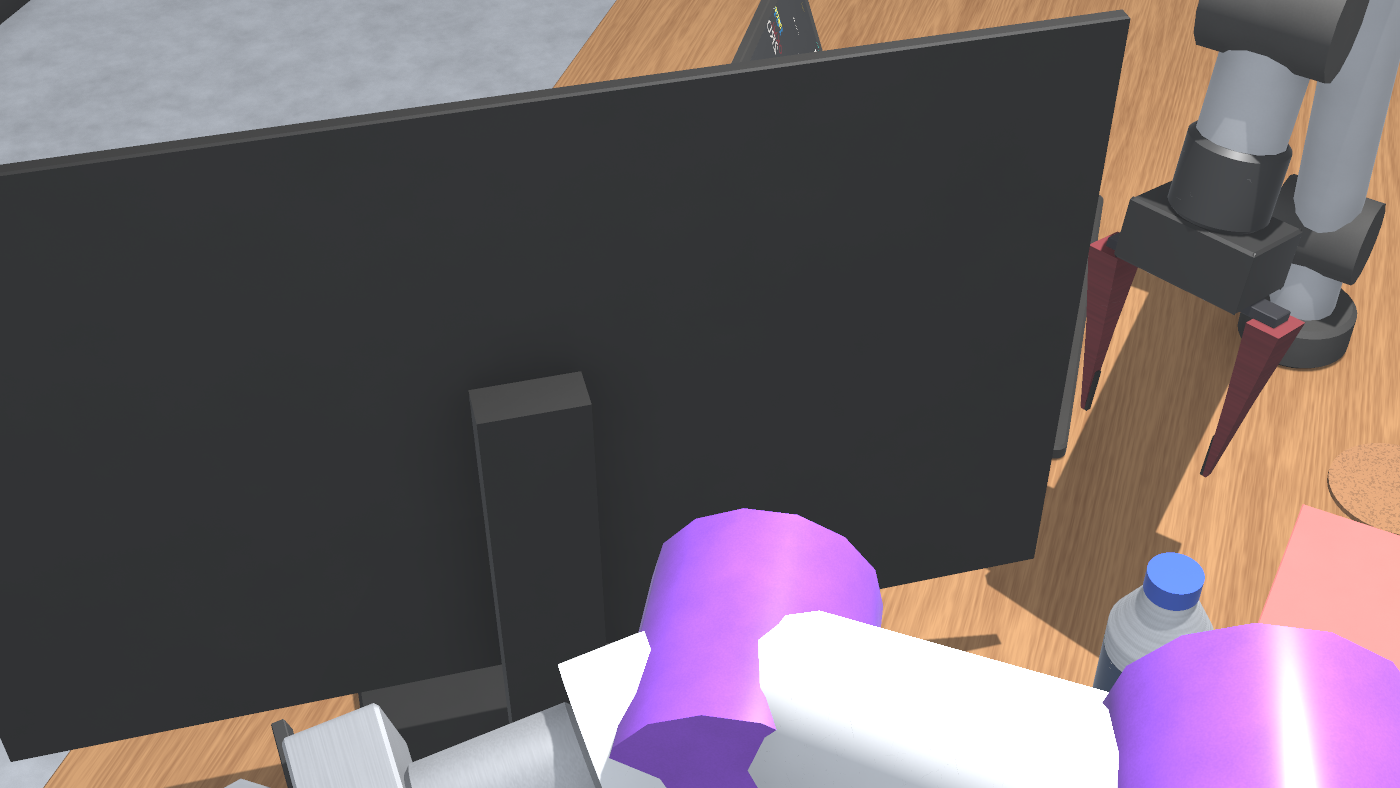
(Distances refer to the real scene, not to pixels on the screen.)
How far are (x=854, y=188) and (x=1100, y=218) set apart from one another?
0.631 metres

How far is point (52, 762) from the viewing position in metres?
1.881

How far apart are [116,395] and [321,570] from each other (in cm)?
15.3

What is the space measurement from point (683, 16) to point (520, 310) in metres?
0.907

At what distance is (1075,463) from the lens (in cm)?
120.1

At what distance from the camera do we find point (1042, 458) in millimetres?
976

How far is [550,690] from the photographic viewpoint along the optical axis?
0.957m

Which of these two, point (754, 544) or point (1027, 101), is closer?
point (754, 544)

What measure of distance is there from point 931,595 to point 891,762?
51.2 centimetres

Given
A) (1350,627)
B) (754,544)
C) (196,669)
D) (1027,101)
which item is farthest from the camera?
(1350,627)

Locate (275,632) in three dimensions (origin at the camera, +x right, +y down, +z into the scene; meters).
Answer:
(-0.221, 0.124, 0.912)

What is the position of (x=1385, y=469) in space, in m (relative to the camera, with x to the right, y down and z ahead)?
(0.466, 0.051, 1.189)

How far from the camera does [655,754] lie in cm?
67.5

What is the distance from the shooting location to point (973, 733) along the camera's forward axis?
0.584 m

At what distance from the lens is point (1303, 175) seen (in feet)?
3.894

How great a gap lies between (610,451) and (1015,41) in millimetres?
284

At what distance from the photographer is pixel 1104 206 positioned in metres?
1.427

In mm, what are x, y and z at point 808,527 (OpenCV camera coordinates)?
(45, 56, 731)

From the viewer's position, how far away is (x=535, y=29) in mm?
3043

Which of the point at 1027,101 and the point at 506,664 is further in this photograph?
the point at 506,664

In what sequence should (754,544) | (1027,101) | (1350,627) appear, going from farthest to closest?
(1350,627) > (1027,101) > (754,544)

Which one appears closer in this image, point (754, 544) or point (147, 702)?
point (754, 544)

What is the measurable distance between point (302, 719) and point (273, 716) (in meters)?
0.018
